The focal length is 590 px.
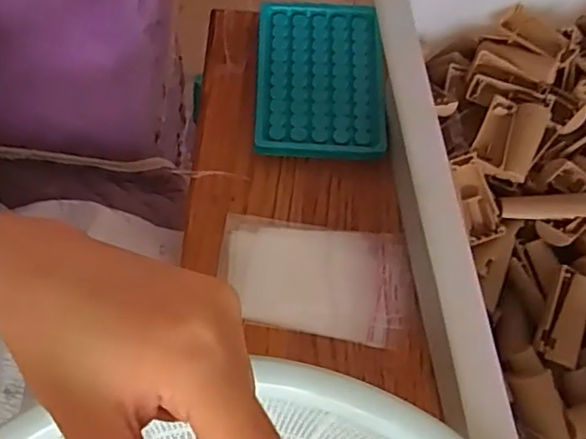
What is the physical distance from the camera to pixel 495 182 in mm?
372

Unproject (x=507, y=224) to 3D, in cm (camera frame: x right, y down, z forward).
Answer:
(12.0, 0.3, 36.0)

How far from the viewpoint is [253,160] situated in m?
0.441

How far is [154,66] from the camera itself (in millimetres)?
519

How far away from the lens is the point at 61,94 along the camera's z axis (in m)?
0.446

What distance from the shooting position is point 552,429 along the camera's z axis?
31.1cm

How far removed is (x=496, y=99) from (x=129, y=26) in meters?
0.259

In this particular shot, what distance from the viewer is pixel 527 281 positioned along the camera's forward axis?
35.8cm

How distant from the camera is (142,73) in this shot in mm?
485

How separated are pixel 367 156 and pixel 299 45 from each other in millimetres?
106

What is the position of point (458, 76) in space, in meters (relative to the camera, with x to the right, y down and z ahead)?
(0.102, -0.091, 0.398)

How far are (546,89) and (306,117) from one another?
0.155 metres

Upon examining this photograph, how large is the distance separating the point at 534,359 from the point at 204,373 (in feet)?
0.763

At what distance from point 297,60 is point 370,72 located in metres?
0.056

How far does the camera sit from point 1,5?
0.377 meters

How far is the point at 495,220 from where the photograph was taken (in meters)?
0.355

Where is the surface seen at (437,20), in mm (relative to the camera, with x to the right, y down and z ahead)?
(92, -130, 407)

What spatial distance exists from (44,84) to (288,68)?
0.187 metres
